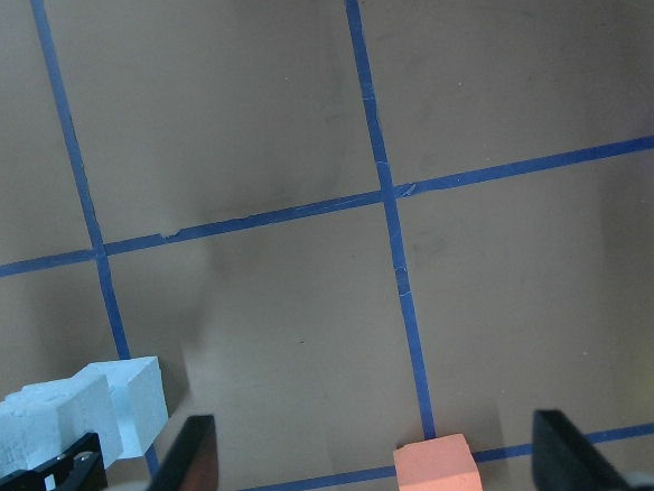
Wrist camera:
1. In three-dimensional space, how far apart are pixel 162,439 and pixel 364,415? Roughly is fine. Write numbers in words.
Seventeen centimetres.
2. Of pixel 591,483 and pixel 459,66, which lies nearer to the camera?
Pixel 591,483.
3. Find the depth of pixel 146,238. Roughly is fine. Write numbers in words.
Forty-three centimetres.
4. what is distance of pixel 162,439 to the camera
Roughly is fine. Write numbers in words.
Forty-five centimetres.
